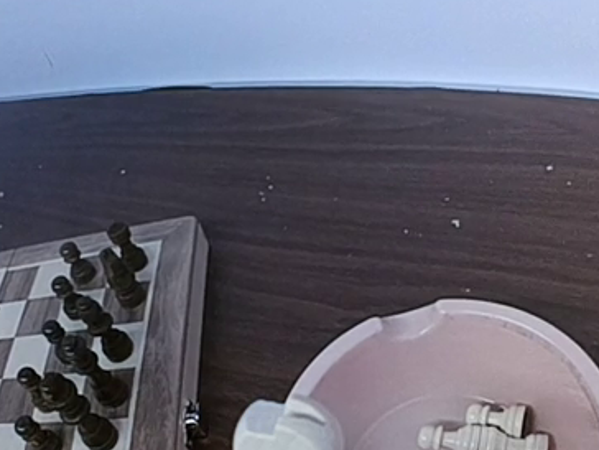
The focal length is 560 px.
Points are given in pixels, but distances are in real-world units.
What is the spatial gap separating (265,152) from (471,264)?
0.194 m

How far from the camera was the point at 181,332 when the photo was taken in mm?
291

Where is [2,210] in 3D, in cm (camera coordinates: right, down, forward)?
(-27.4, -1.5, 46.6)

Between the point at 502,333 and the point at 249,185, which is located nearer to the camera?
the point at 502,333

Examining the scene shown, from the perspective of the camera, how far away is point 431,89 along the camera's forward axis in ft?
1.510

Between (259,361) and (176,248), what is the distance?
9.2 centimetres

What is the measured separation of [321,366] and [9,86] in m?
0.668

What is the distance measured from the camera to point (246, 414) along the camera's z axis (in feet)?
0.262

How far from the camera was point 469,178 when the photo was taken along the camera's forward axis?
37.0cm

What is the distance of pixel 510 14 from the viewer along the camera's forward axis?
421 millimetres

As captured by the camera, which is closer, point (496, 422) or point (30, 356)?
point (496, 422)

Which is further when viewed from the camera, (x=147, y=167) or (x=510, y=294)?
(x=147, y=167)

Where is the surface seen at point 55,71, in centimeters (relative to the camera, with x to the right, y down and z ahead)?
(-30.8, -19.6, 64.4)

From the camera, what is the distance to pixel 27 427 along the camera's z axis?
231 millimetres

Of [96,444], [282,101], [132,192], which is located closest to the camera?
[96,444]

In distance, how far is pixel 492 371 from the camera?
237 mm

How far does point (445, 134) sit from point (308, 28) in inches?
6.94

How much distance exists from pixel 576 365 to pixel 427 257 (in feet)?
0.448

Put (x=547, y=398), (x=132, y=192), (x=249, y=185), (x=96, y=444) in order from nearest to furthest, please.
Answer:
(x=547, y=398), (x=96, y=444), (x=249, y=185), (x=132, y=192)

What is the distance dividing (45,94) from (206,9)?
30.2cm

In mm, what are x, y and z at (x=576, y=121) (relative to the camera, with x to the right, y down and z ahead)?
(216, -81, 393)

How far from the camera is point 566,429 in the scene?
0.673ft

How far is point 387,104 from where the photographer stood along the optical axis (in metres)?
0.457
